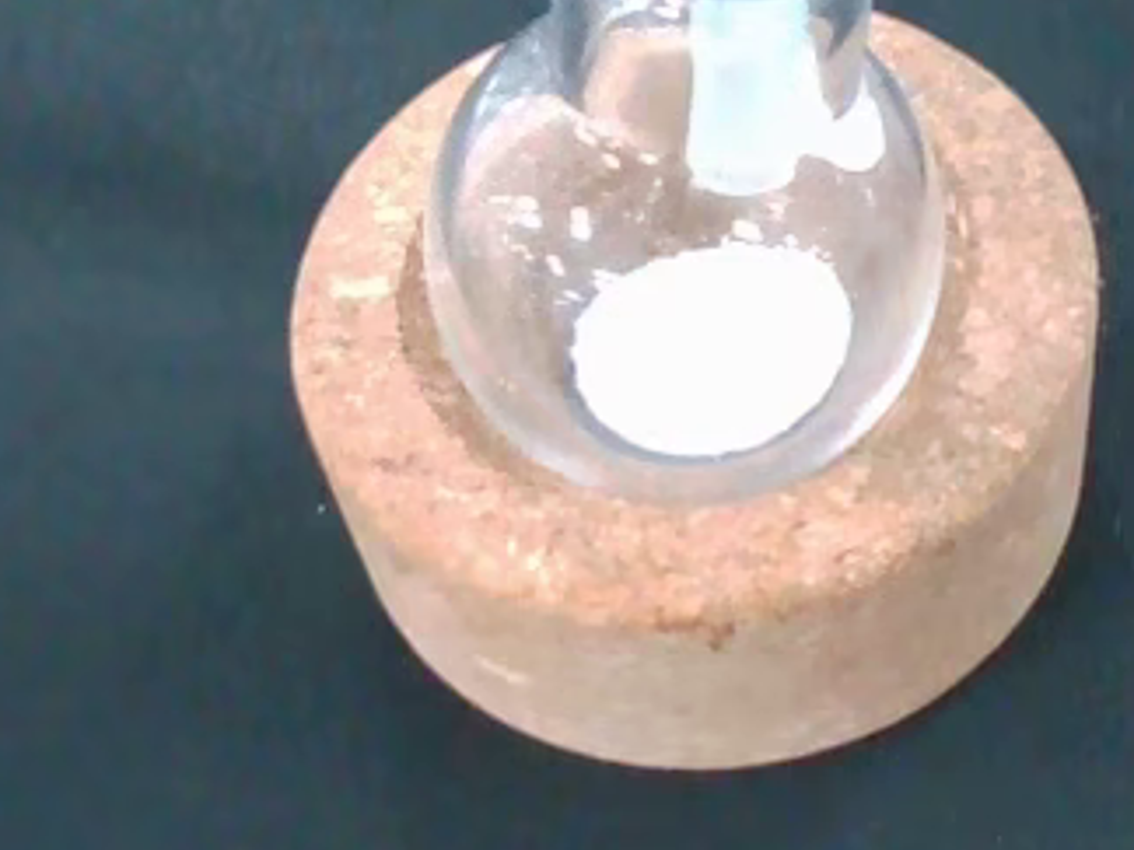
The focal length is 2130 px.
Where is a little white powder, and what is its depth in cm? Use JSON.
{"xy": [708, 351], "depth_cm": 19.1}
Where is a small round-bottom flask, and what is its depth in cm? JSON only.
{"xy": [684, 222], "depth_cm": 18.7}
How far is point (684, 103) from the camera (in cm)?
18.0
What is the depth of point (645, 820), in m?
0.209
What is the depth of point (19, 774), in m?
0.220
